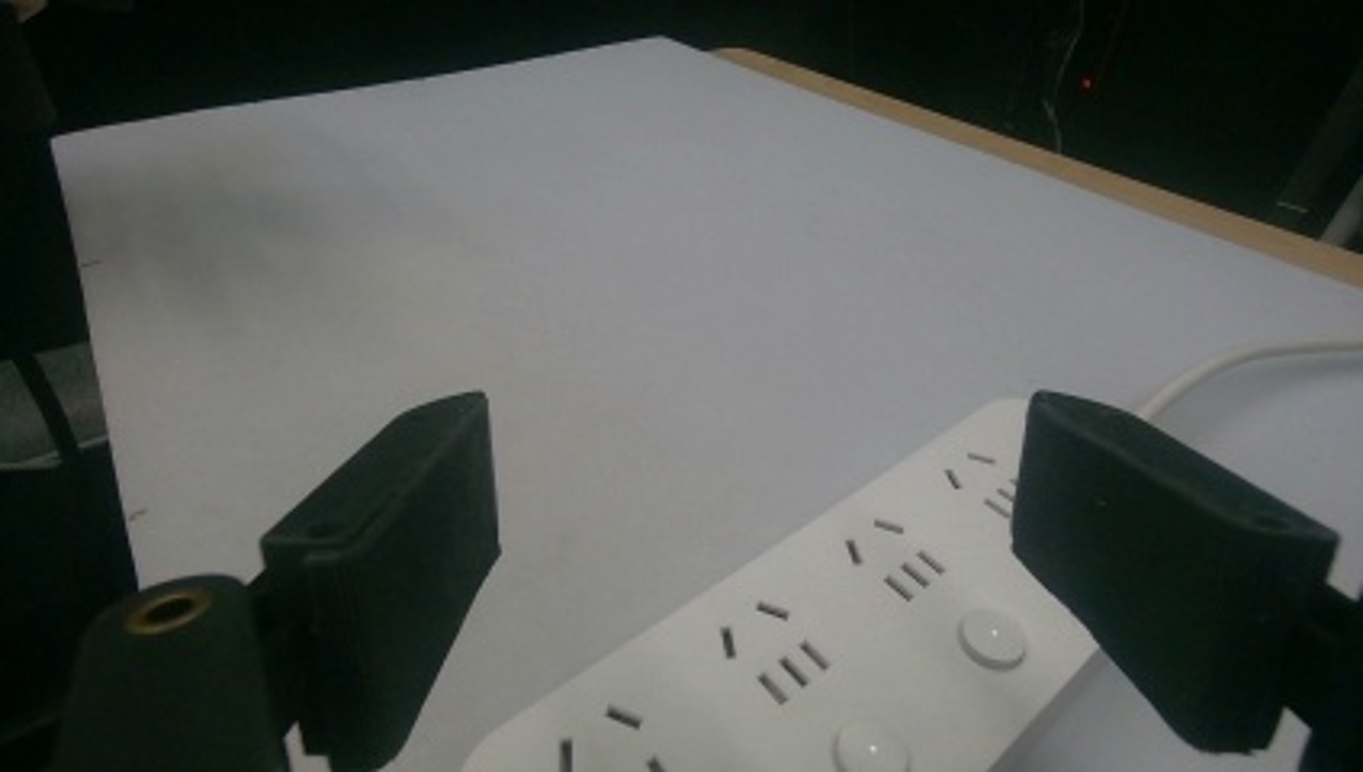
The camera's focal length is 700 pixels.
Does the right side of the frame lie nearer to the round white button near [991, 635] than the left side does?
Yes.
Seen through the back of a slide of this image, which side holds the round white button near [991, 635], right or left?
Left.
